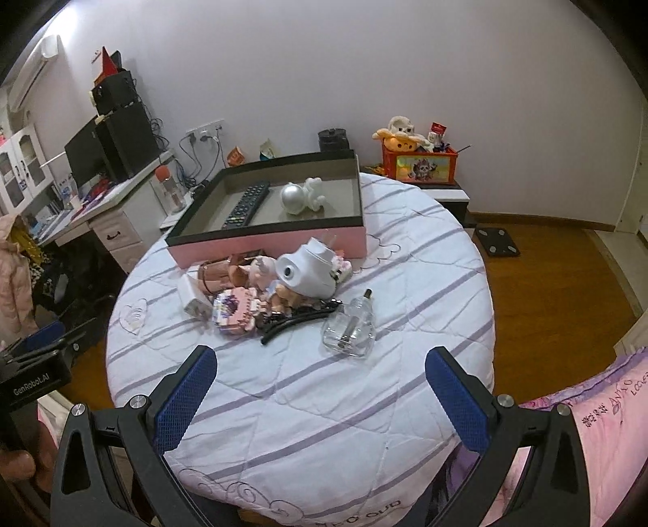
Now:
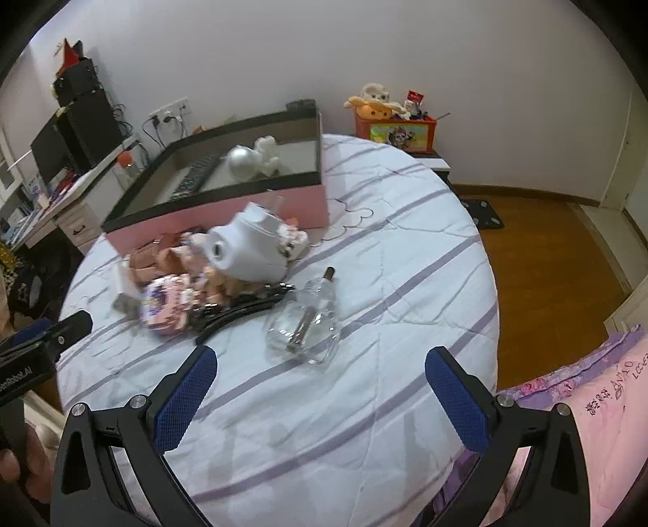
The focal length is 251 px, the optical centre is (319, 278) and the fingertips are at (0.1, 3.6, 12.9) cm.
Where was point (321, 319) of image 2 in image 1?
[362, 326]
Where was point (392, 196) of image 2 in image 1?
[415, 234]
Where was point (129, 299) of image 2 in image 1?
[200, 304]
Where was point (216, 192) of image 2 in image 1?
[280, 225]
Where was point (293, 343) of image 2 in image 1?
[342, 341]
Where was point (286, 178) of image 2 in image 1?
[337, 219]
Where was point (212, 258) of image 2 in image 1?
[283, 277]
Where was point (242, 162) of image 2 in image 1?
[294, 197]
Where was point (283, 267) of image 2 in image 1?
[333, 287]
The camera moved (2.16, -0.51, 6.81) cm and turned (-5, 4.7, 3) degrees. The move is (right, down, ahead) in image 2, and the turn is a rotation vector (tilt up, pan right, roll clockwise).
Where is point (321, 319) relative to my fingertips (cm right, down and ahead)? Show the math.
Match in image 1: (362, 326)
Lens distortion: small
Corrected for the turn = (362, 326) rotated by (5, -4.7, -3) degrees = (342, 301)
Disparity in x = 342 - 321 = 21 px
Pixels from centre = 342 - 319 = 23 px
Depth = (focal length × move right - pixels from centre × move ahead) / disparity = (251 × 2.16 - 23 × 6.81) / 21 = (542.16 - 156.63) / 21 = 385.53 / 21 = 18.4 cm
Right of the camera = (x - centre x) × depth / focal length = (321 - 319) × 18.4 / 251 = 0.1 cm
Down from the camera = (y - centre y) × depth / focal length = (319 - 278) × 18.4 / 251 = 3.0 cm
From the fingertips = (right, down, depth) - fingertips = (0.1, 3.0, 18.4) - (0.1, 3.6, 12.9) = (0.0, -0.6, 5.5) cm
Between the fingers? no
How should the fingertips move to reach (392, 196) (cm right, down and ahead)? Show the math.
Match in image 1: (415, 234)
Lens distortion: too large to triangulate
Depth ≈ 25.0 cm
Right of the camera ≈ 7.9 cm
Down from the camera ≈ -8.7 cm
From the fingertips = (right, down, depth) - fingertips = (7.9, -8.7, 25.0) - (0.1, 3.6, 12.9) = (7.8, -12.3, 12.1) cm
Between the fingers? no
